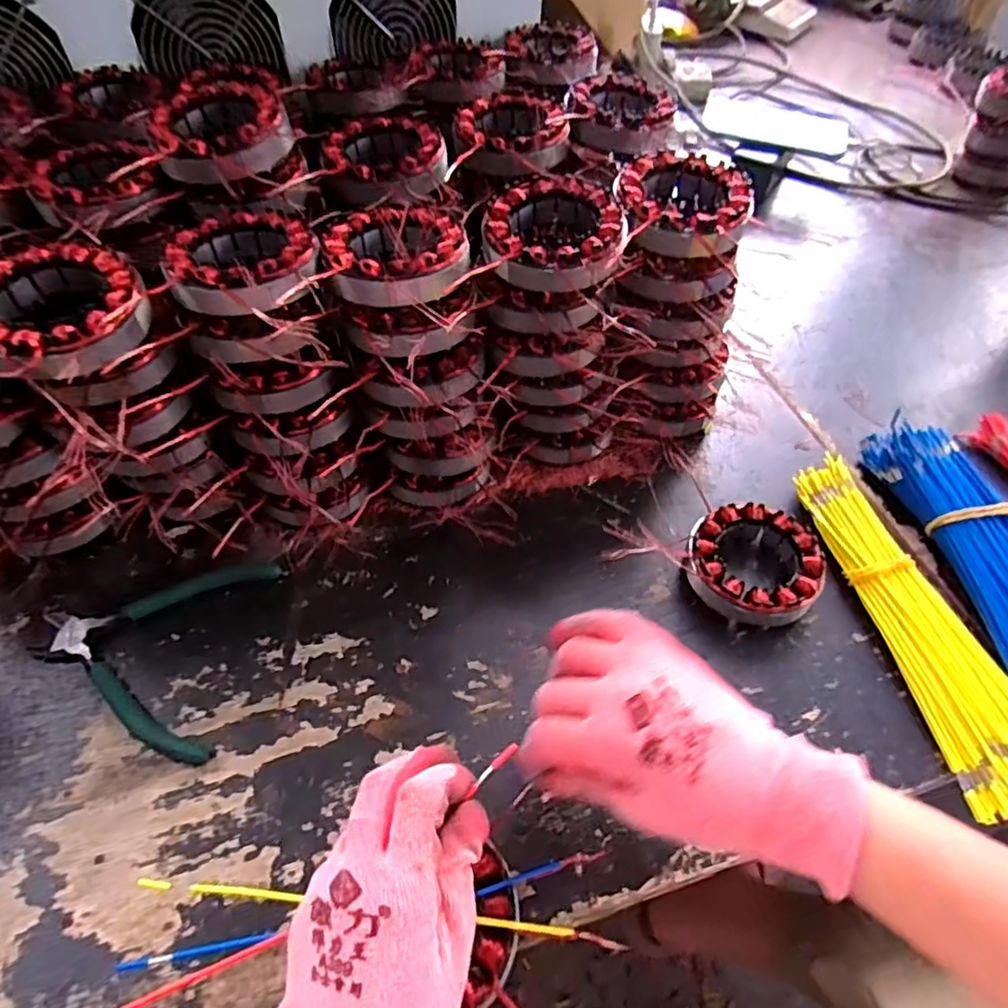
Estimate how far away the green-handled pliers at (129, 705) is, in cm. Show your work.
Edges: (263, 563), (186, 765)
Physical size parallel to the image plane ≈ 13.8 cm
Size in pixels = √((263 − 186)² + (765 − 563)²) = 216 px
Focal length ≈ 630 px
Depth = focal length × physical size / size in pixels = 630 × 13.8 / 216 = 40.2 cm
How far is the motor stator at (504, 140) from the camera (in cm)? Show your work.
Edges: (452, 131), (570, 131)
Physical size parallel to the image plane ≈ 9.1 cm
Size in pixels = 570 − 452 = 118 px
Depth = focal length × physical size / size in pixels = 630 × 9.1 / 118 = 48.6 cm
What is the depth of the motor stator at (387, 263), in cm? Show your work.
Edges: (323, 256), (470, 256)
Physical size parallel to the image plane ≈ 8.8 cm
Size in pixels = 470 − 323 = 147 px
Depth = focal length × physical size / size in pixels = 630 × 8.8 / 147 = 37.7 cm
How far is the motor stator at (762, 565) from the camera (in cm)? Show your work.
Edges: (681, 567), (826, 567)
Physical size parallel to the image plane ≈ 10.1 cm
Size in pixels = 826 − 681 = 145 px
Depth = focal length × physical size / size in pixels = 630 × 10.1 / 145 = 43.9 cm
